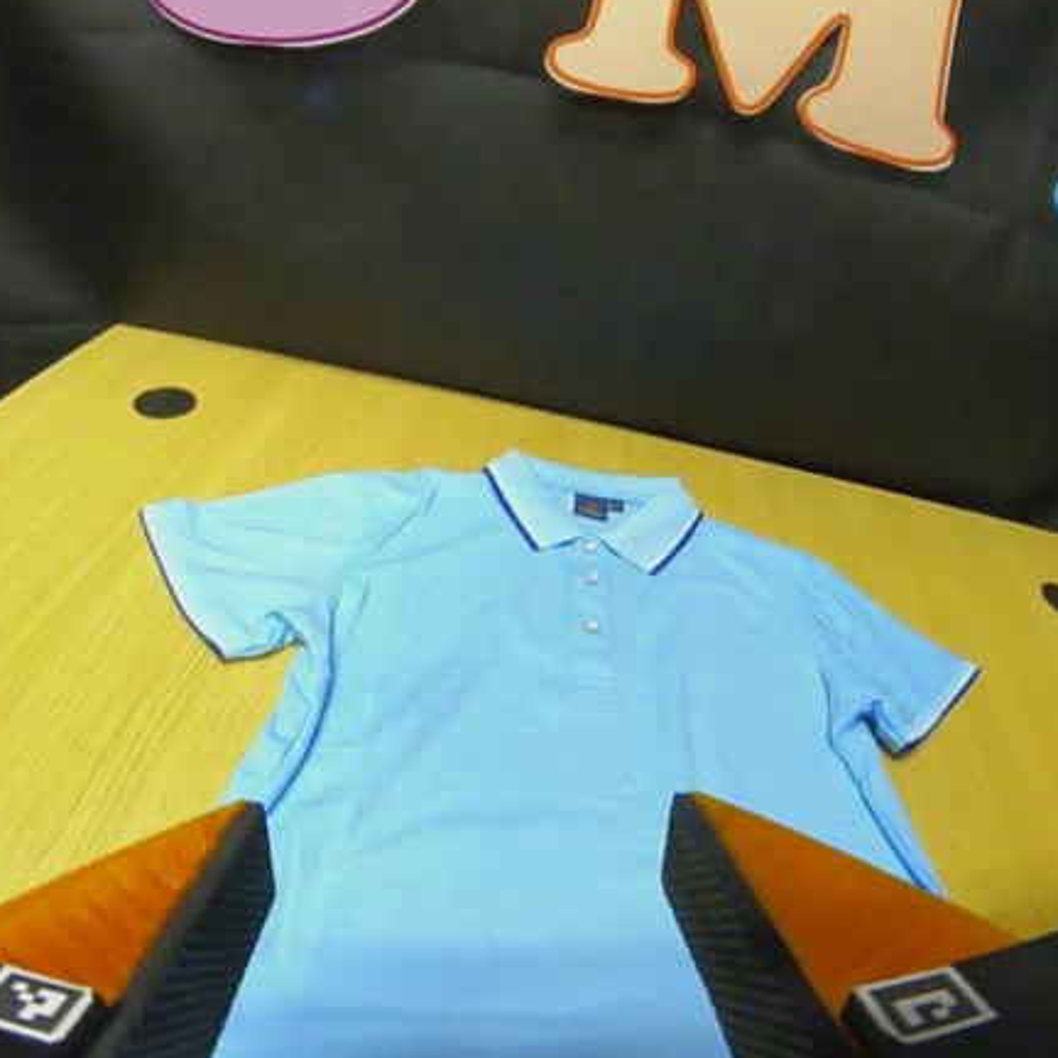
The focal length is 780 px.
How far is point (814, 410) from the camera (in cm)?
65.1
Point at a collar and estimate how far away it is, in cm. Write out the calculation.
Position in the image: (660, 517)
Edge pixels: (501, 497), (693, 531)
Size in the image = √((693 - 501)² + (531 - 497)²) = 195 px
Physical size ≈ 14.2 cm
Distance from the camera = focal length · physical size / size in the image = 780 · 14.2 / 195 = 56.8 cm
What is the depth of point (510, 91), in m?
0.53
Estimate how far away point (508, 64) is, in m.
0.52
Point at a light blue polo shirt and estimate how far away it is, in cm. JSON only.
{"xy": [571, 652], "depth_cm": 43.9}
